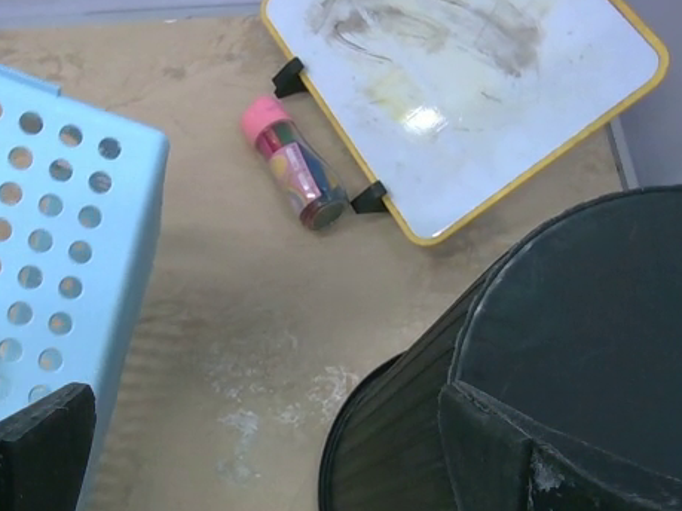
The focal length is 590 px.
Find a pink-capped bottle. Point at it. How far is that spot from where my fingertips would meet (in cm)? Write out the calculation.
Where the fingertips would meet: pixel (265, 395), depth ~ 15.0 cm
Pink-capped bottle: pixel (297, 162), depth ~ 48.1 cm
Forward = object depth - fingertip depth = 48.1 - 15.0 = 33.1 cm
Right of the fingertips ~ 2.4 cm
Down from the fingertips ~ -15.6 cm
Total distance = sqrt(forward**2 + right**2 + down**2) = sqrt(33.1**2 + 2.4**2 + (-15.6)**2) = 36.7 cm
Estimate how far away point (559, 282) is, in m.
0.195
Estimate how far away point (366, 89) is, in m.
0.496
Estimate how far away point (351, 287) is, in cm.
49.0
